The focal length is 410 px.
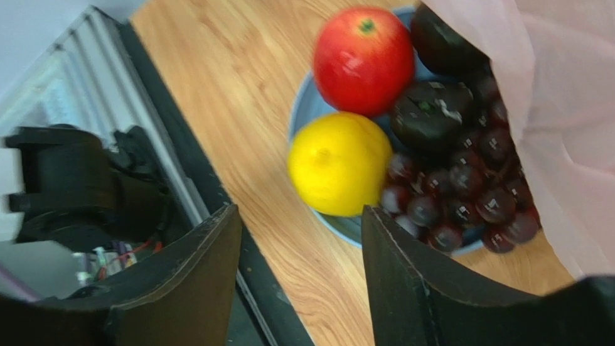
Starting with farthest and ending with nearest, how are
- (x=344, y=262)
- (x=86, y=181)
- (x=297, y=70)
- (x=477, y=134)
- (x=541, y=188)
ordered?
(x=297, y=70) → (x=344, y=262) → (x=86, y=181) → (x=477, y=134) → (x=541, y=188)

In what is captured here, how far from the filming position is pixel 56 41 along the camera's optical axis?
0.548 metres

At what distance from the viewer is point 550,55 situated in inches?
5.76

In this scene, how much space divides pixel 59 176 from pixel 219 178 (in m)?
0.146

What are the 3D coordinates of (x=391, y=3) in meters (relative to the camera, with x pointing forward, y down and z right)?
(0.363, -0.153, 0.076)

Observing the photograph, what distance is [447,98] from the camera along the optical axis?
260 mm

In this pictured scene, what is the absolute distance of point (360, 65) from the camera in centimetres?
28.2

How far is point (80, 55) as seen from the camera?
52.4 centimetres

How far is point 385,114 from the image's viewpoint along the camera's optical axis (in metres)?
0.310

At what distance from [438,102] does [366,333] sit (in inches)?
7.16

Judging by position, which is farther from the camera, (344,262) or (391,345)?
(344,262)

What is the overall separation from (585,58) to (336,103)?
0.597ft

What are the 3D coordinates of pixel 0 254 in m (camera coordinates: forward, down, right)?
(0.506, 0.103, -0.393)

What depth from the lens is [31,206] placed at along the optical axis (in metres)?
0.264

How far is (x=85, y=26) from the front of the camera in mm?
534

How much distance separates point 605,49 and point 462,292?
0.415 feet

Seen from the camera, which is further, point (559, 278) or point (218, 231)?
point (559, 278)

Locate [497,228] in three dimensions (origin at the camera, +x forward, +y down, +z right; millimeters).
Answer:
(239, 33, 112)

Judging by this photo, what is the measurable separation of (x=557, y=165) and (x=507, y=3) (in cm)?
7.5

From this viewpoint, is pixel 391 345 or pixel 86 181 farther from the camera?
pixel 86 181

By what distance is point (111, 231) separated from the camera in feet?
1.084

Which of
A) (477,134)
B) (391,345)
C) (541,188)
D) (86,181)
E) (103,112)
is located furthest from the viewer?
(103,112)

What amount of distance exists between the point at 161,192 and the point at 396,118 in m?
0.248
